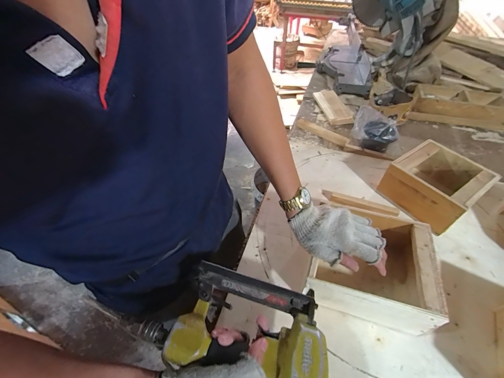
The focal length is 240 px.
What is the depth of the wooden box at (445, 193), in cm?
58.8
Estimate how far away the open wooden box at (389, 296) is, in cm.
45.7
